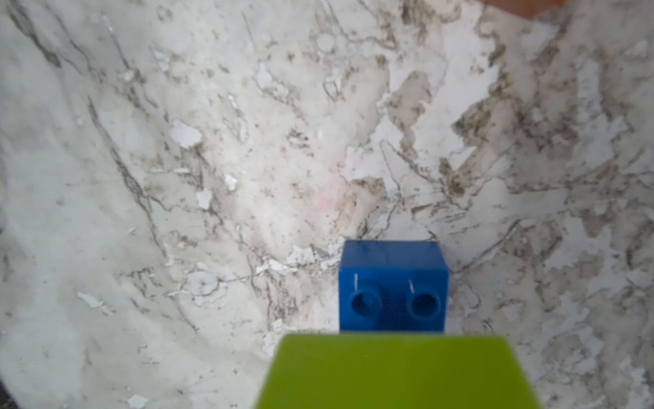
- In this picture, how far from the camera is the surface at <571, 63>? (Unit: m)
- Estimated at 0.087 metres.
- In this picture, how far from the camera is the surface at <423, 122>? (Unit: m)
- Estimated at 0.098 metres.
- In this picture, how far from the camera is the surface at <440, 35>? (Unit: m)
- Estimated at 0.091 metres.
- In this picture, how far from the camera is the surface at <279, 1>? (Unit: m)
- Estimated at 0.095 metres.
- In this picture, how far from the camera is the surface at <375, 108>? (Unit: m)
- Estimated at 0.099 metres.
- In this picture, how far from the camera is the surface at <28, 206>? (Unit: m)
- Estimated at 0.122 metres.
